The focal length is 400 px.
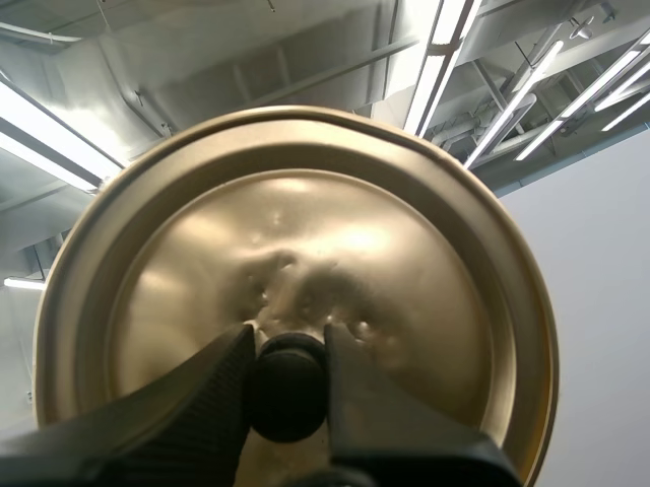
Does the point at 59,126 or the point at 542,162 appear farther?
the point at 542,162

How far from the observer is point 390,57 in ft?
7.723

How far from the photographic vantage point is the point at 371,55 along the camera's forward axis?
89.87 inches

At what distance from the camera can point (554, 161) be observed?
4768 millimetres

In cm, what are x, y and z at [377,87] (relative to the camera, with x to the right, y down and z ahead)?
(29.2, -100.3, 254.9)

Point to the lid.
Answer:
(306,224)

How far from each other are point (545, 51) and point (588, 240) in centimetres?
317.5

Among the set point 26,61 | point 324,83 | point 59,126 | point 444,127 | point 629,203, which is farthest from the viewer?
point 444,127

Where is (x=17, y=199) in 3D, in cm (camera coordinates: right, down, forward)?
(-206.0, -28.4, 256.2)

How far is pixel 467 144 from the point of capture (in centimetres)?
448.5

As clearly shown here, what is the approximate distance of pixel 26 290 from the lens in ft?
10.481

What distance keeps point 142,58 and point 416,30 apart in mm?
1467

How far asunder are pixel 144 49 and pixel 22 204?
151.9cm

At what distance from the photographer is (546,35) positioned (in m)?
2.942

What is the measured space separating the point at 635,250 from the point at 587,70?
4.491m

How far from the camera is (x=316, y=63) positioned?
7.286 ft

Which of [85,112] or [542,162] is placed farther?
[542,162]

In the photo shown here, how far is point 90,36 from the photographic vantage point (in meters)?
1.807
